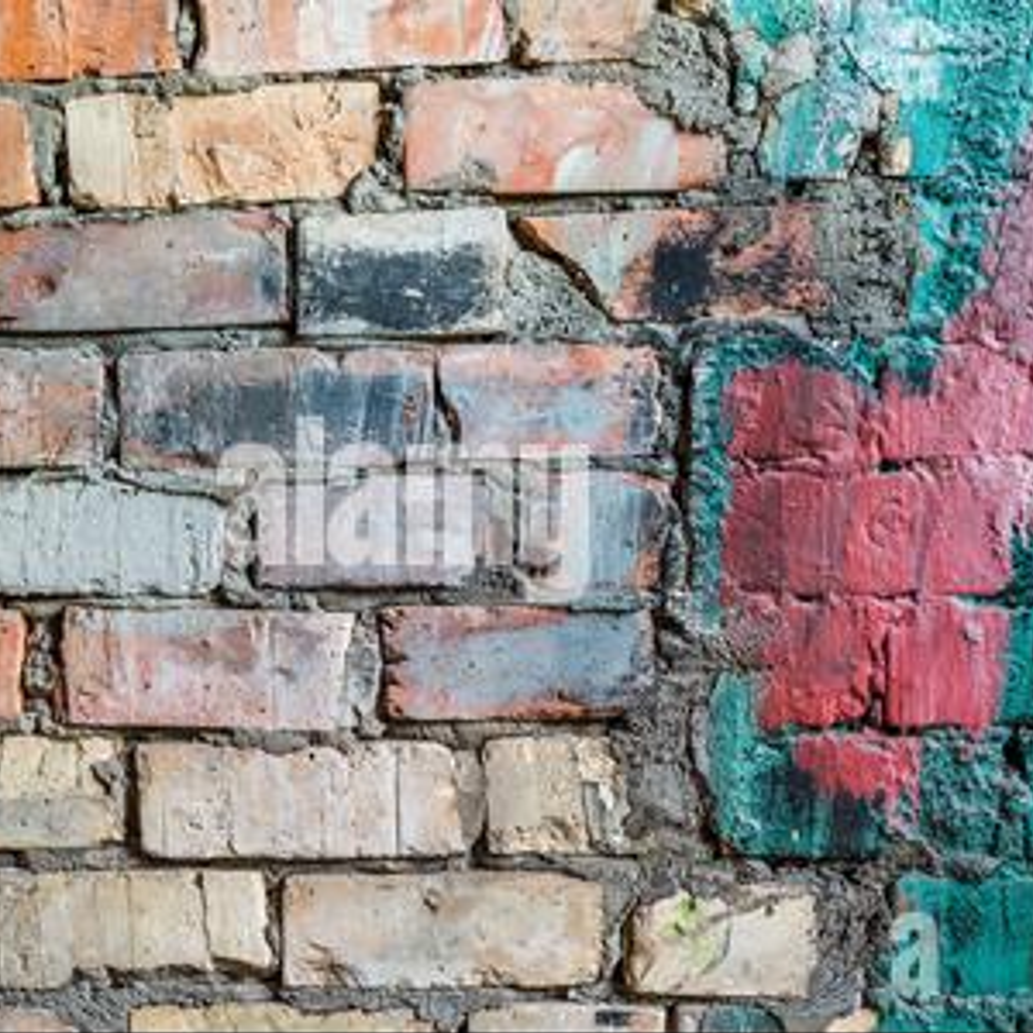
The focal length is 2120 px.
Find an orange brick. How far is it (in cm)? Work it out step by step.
Pixel: (549, 139)
Edges: (408, 129), (724, 156)
Size in pixels = √((724 - 408)² + (156 - 129)²) = 317 px
Actual size ≈ 25.0 cm
Distance = focal length × actual size / size in pixels = 2120 × 25.0 / 317 = 167.2 cm
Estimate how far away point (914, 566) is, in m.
1.67
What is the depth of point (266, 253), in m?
1.68
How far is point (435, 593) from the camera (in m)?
1.69
